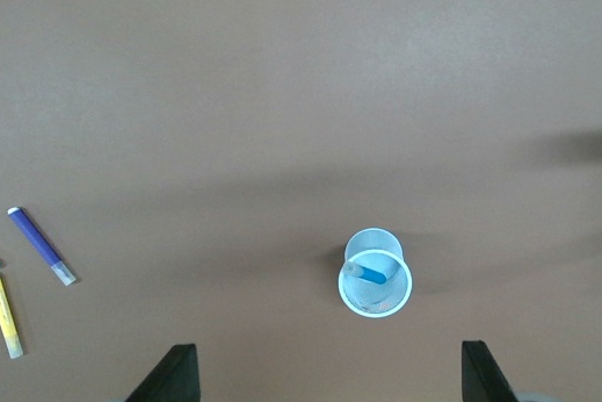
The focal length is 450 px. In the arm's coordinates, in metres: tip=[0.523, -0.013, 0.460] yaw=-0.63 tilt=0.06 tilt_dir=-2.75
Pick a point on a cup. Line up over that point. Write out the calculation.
Cup: pixel (374, 249)
Where the gripper would land: (360, 172)
Error right in the image ≈ 0.018 m
Error up in the image ≈ -0.080 m
Image right, in the arm's axes = (cos(yaw), sin(yaw)) = (cos(-0.63), sin(-0.63)) = (0.808, -0.589)
Image up, in the arm's axes = (-sin(yaw), cos(yaw)) = (0.589, 0.808)
Move = error right × image right + error up × image up = 0.018 × (0.808, -0.589) + (-0.080) × (0.589, 0.808) = (-0.033, -0.075) m
Goal = tip + move = (0.523, -0.013) + (-0.033, -0.075) = (0.490, -0.088) m
Distance to move = √((-0.033)² + (-0.075)²) = 0.082 m
Lined up before the move (within 0.02 m)? 0.082 ≥ 0.02, so no
